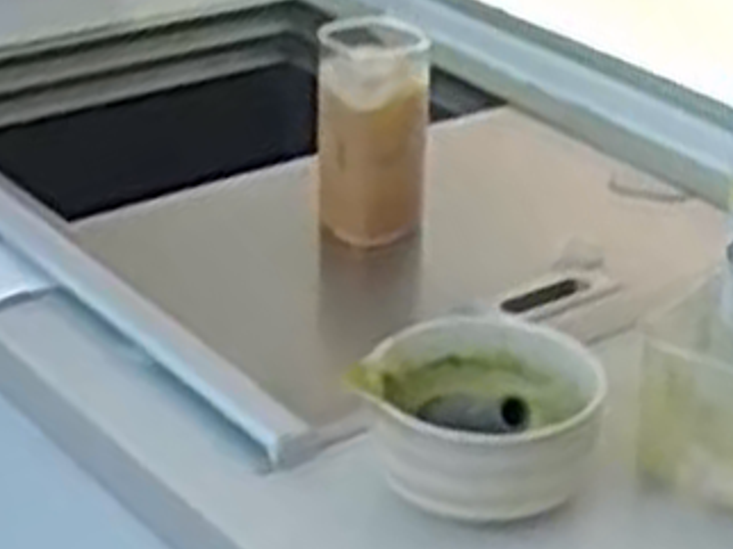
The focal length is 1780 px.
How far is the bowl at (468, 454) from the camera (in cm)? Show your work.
Opposite edges: (352, 384), (607, 384)
True size ≈ 13.8 cm
Apparent size = 607 - 352 = 255 px
Distance = focal length · true size / apparent size = 1780 · 13.8 / 255 = 96.3 cm
